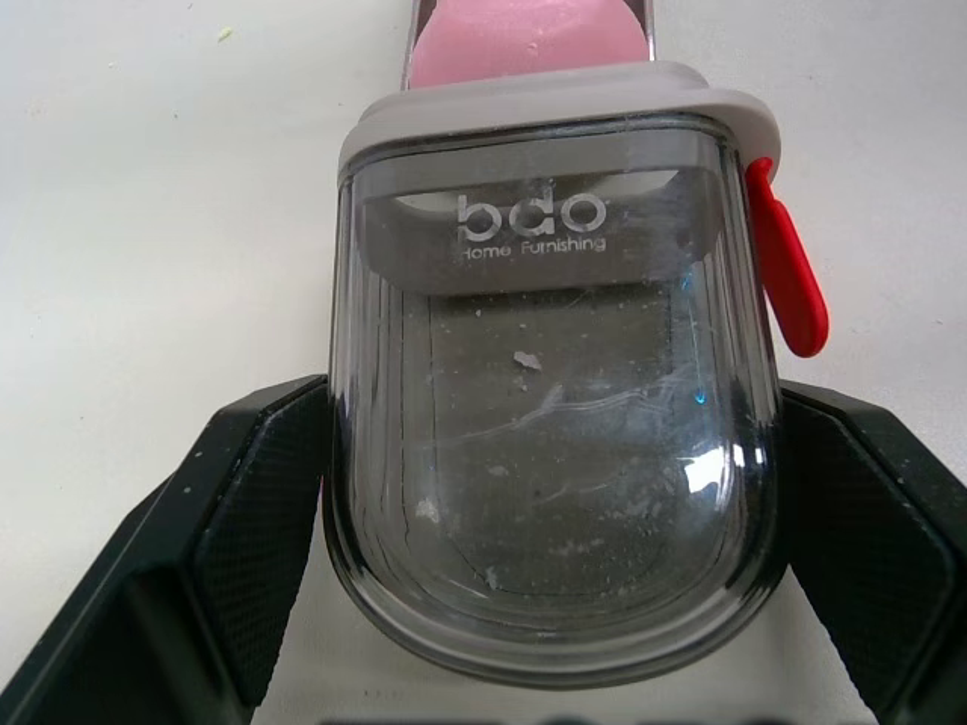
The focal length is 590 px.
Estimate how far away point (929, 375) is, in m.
0.103
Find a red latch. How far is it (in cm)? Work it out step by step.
Location: (787, 274)
Edges: (746, 170), (817, 353)
Size in the image = sqrt((817 - 746)^2 + (353 - 170)^2) = 196 px
Actual size ≈ 3.2 cm
Distance = focal length * actual size / size in the image = 590 * 3.2 / 196 = 9.6 cm
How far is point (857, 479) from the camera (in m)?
0.070
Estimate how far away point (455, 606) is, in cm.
7.9
